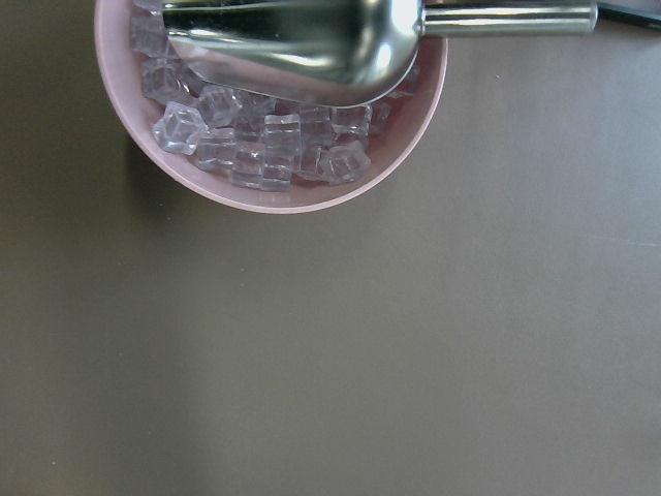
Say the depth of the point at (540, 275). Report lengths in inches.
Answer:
16.1 inches.
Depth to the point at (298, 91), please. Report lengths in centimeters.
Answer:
Maybe 28.4 centimeters.
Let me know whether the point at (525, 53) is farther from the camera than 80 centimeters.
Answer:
No.
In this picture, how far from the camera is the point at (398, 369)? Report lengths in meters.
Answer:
It's 0.393 meters away.
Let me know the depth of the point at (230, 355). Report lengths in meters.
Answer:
It's roughly 0.372 meters from the lens.
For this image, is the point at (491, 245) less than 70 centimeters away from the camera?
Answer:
Yes.
